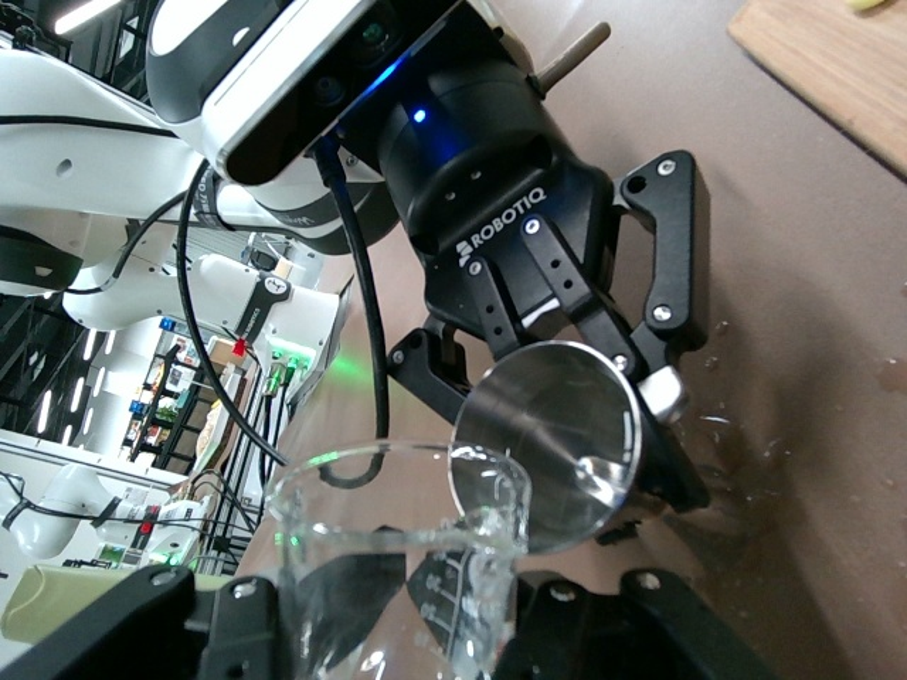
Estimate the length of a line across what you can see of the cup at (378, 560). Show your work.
True size ≈ 4.8 cm
Edges: (282, 560), (515, 560)
Size in pixels = 515 - 282 = 233 px
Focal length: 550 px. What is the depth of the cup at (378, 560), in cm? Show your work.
Distance = focal length · true size / size in pixels = 550 · 4.8 / 233 = 11.3 cm
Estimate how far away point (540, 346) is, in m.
0.155
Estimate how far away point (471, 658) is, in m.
0.105
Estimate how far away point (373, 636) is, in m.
0.102
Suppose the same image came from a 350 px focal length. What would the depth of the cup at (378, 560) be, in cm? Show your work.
Distance = focal length · true size / size in pixels = 350 · 4.8 / 233 = 7.2 cm
